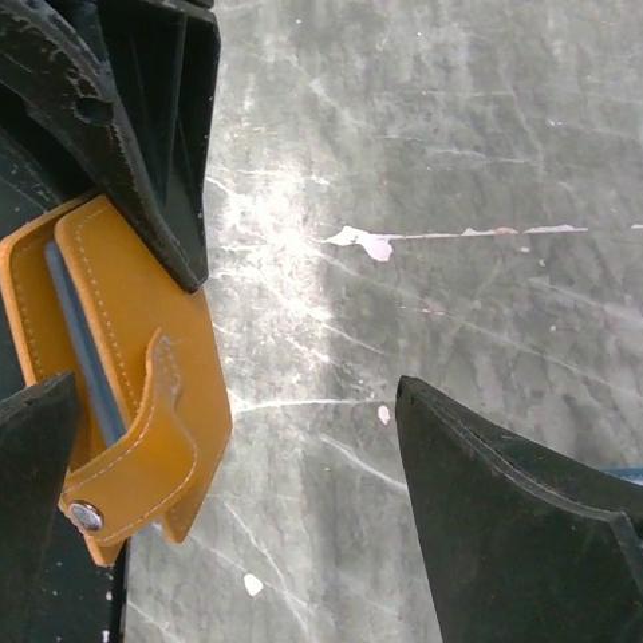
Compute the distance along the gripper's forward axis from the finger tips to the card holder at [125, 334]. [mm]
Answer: I'd say 12 millimeters.
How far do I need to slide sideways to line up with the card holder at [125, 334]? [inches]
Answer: Maybe 1.1 inches to the left.
